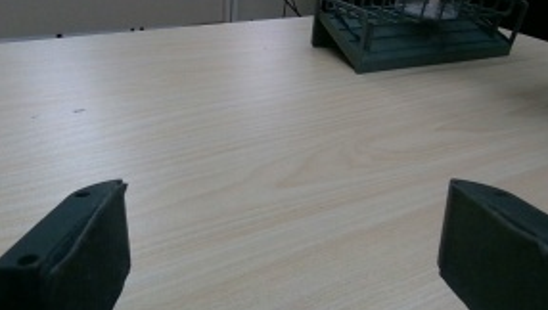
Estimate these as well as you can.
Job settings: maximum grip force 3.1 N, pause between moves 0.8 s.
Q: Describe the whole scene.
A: A light wood-grain table fills most of the view and is mostly empty. A dark green rack with wire sides stands toward the back on the right, and two dark gripper fingers reach in from the lower left and lower right.
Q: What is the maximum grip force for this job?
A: 3.1 N
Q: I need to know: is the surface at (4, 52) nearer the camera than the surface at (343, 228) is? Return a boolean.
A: false
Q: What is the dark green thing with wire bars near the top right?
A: It looks like a wire rack or basket, such as a dish rack.
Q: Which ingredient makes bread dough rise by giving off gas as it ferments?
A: Yeast
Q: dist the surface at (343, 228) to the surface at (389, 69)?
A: approximately 276 mm
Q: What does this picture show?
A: It shows a pale wood-grain tabletop seen between two dark gripper fingers, with a dark green rack at the far edge.
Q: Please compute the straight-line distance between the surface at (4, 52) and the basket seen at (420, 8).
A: approximately 472 mm
